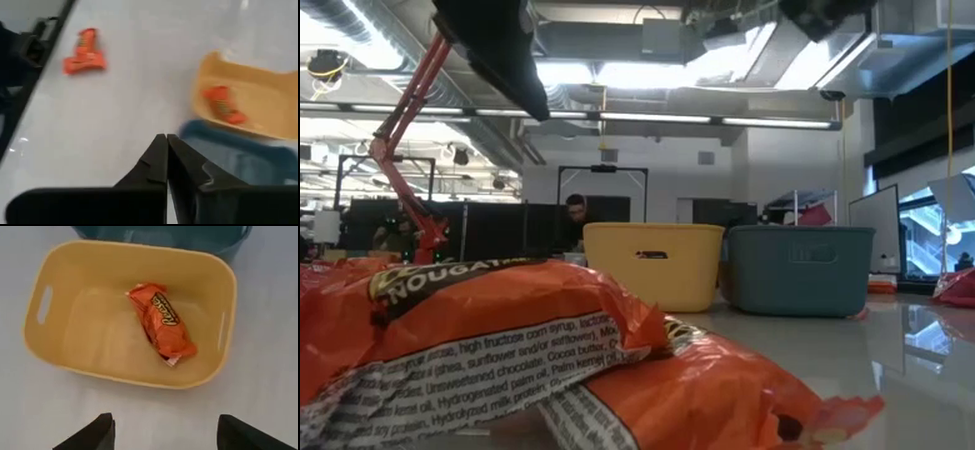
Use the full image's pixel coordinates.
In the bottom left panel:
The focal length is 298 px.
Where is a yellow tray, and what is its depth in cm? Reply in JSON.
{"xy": [129, 325], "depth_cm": 27.6}
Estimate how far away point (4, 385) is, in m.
0.284
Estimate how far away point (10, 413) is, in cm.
27.6
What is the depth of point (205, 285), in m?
0.242
